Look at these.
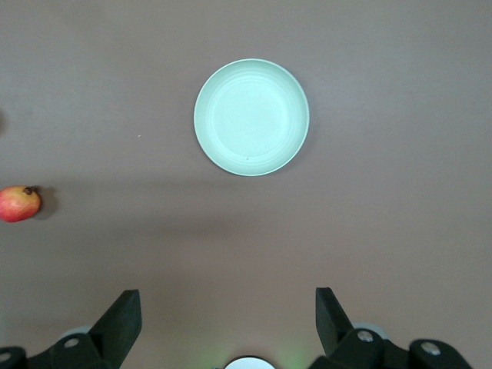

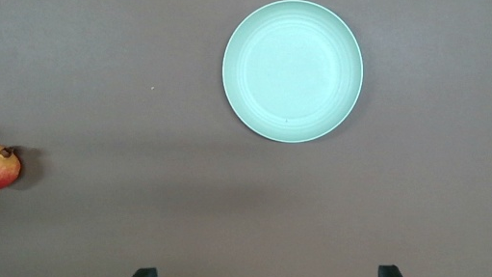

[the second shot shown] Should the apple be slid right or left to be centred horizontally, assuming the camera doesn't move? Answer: right
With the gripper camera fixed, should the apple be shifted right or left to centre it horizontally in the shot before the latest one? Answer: right
